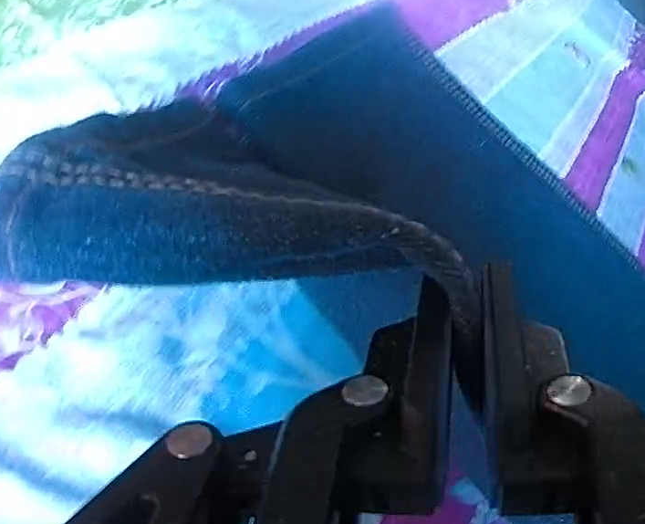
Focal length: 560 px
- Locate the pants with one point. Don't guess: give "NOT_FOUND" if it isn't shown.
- <306, 151>
